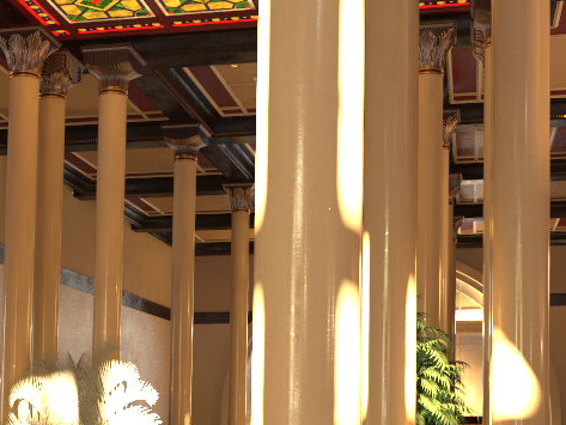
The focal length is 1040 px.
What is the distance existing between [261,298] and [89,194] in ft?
62.2

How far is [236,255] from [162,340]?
811cm

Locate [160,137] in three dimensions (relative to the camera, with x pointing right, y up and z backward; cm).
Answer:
(-204, 122, -1762)

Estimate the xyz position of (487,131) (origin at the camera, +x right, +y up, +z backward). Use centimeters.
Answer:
(222, 86, -1163)

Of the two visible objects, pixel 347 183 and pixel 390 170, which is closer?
pixel 347 183

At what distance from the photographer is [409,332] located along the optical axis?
659 cm

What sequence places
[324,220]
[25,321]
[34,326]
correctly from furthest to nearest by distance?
[34,326]
[25,321]
[324,220]

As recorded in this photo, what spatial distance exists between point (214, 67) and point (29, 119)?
3307 mm

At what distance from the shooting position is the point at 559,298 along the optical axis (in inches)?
1092

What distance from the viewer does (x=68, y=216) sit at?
70.9ft

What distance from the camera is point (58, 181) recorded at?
13.4 metres

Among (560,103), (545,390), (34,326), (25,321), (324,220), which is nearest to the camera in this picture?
(324,220)

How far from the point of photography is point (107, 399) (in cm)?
1217

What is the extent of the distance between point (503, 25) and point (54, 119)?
7.89 meters

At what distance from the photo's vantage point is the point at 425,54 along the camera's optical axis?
12.7 m

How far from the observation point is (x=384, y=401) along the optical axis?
21.2ft

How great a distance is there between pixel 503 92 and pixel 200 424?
2332cm

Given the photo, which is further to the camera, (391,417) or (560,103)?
(560,103)

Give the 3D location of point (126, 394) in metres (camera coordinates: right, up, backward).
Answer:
(-1.84, -2.17, -12.27)

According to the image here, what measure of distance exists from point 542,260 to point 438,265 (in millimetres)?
5753

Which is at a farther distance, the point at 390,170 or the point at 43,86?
the point at 43,86

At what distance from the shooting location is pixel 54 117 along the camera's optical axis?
13.5 metres

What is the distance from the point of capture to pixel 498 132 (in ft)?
22.1
